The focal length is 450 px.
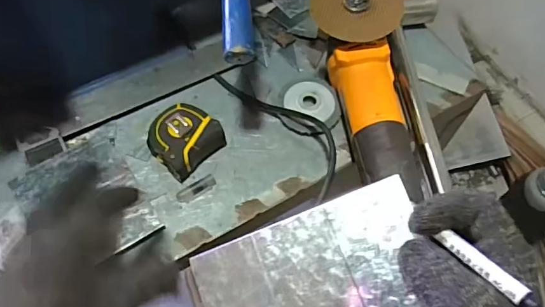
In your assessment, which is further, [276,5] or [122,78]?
[276,5]

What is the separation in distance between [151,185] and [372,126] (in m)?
0.24

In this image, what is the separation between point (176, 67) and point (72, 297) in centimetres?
34.2

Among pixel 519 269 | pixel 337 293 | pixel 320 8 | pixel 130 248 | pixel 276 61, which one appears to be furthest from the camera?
pixel 276 61

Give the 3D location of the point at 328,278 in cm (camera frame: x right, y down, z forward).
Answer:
(4.0, 9.0, 31.7)

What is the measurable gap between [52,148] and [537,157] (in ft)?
3.37

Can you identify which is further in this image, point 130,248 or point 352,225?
point 130,248

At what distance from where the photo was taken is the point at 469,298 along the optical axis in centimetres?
25.7

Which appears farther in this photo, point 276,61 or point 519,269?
point 276,61

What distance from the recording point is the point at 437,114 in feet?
1.82

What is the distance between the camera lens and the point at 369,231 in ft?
1.05

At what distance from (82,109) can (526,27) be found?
1.23 meters

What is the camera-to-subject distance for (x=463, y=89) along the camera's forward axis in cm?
56.2

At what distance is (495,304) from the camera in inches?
10.00

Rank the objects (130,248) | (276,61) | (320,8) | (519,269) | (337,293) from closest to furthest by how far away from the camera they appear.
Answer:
(519,269)
(337,293)
(130,248)
(320,8)
(276,61)

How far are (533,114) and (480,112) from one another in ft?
0.75

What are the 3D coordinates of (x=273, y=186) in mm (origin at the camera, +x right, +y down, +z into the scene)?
(1, 38, 493)

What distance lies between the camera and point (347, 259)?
0.32 metres

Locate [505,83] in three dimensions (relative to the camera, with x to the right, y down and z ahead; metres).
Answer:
(0.643, -0.191, 1.260)

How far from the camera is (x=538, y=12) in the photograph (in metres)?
1.24

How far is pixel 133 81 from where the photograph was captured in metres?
0.55

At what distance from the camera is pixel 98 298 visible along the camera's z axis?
29.3 centimetres

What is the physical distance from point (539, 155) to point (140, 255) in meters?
0.98
